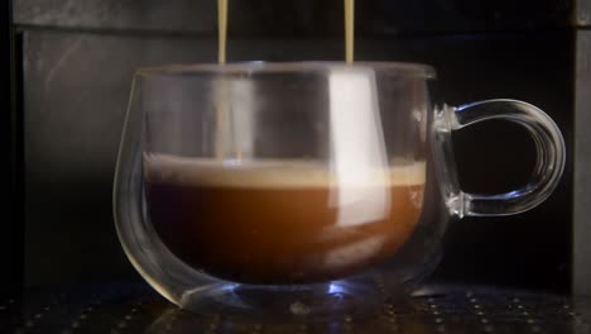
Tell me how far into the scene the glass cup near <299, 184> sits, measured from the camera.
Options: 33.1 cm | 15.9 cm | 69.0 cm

33.1 cm

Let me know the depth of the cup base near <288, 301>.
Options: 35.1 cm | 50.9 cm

35.1 cm

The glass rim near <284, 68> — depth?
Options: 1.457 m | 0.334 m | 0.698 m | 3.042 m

0.334 m

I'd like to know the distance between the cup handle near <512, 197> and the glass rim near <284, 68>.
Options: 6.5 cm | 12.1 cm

6.5 cm

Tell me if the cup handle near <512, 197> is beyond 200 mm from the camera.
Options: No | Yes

Yes

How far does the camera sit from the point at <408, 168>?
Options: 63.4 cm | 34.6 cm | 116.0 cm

34.6 cm

